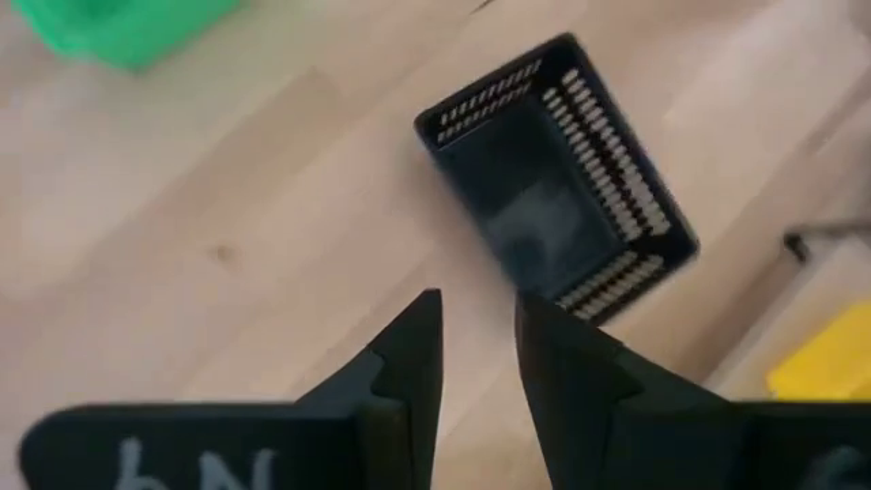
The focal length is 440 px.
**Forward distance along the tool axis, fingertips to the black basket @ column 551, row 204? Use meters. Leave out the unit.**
0.206

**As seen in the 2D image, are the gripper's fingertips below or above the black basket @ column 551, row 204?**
below

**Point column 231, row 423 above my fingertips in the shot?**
no

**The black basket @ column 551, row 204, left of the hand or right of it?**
right

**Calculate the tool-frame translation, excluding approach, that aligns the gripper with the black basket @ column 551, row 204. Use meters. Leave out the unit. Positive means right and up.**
(0.074, -0.027)

